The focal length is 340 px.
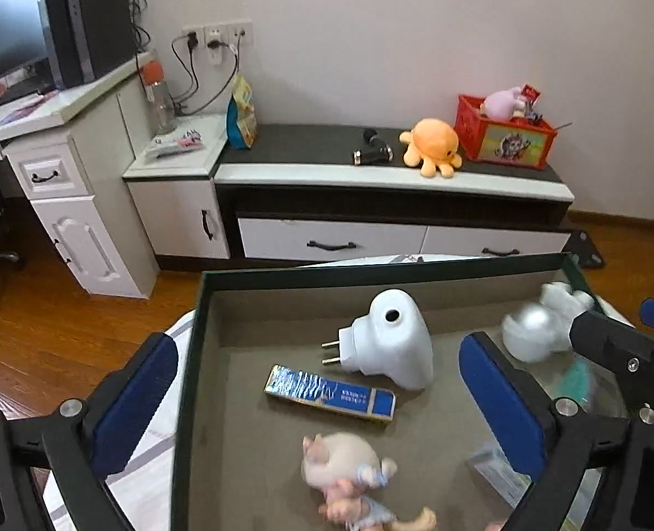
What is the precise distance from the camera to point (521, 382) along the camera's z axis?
3.05 inches

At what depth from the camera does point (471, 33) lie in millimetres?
876

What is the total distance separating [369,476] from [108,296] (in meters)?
1.26

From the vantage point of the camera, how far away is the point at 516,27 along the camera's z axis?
32.82 inches

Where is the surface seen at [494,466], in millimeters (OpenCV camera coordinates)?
(102, 125, 164)

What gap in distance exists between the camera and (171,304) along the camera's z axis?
3.577 feet

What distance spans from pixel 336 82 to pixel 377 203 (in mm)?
450

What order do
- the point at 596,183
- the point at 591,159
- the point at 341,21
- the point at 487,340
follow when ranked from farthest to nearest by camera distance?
the point at 596,183 → the point at 591,159 → the point at 341,21 → the point at 487,340

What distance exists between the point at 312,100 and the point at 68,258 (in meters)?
1.02

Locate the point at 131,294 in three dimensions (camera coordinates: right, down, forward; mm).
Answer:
(-688, 116, 1065)

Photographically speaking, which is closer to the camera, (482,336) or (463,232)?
(482,336)

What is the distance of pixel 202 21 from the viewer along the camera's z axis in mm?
851

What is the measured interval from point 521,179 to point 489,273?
941 millimetres

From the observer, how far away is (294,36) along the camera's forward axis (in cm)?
91.3

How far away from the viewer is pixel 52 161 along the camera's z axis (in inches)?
25.12

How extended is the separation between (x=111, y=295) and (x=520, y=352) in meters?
1.28

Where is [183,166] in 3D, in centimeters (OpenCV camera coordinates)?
(-41.2, -28.1, 88.7)

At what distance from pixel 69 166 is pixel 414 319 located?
886 millimetres

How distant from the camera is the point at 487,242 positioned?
1043 mm

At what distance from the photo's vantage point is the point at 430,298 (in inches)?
9.20

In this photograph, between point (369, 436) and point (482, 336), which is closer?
point (482, 336)

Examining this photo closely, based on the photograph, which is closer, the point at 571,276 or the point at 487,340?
the point at 487,340

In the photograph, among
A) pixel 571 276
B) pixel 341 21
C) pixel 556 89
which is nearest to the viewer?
pixel 571 276
